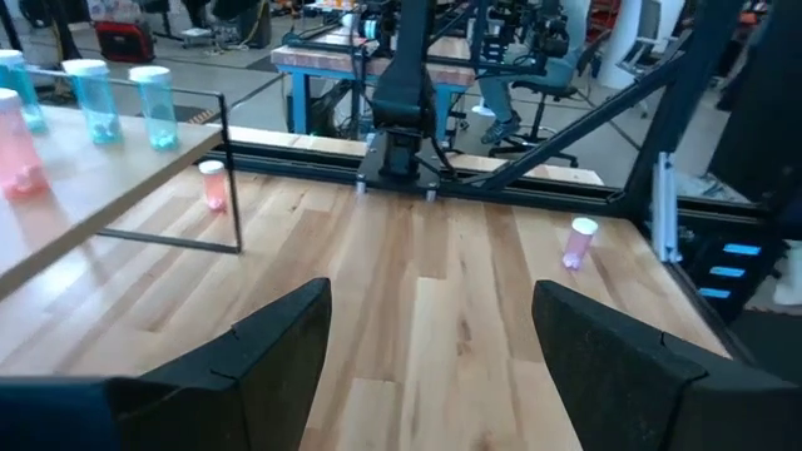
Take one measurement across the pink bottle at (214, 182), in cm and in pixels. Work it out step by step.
True size ≈ 6.7 cm
Edges: (209, 160), (220, 210)
Size in the image = √((220 − 209)² + (210 − 160)²) = 51 px
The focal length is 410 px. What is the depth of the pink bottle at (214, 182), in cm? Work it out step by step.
Distance = focal length × true size / size in the image = 410 × 6.7 / 51 = 53.9 cm
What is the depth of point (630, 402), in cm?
7.0
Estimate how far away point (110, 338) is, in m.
0.348
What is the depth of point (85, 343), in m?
0.342
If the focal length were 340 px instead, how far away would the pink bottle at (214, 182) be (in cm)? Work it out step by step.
Distance = focal length × true size / size in the image = 340 × 6.7 / 51 = 44.7 cm
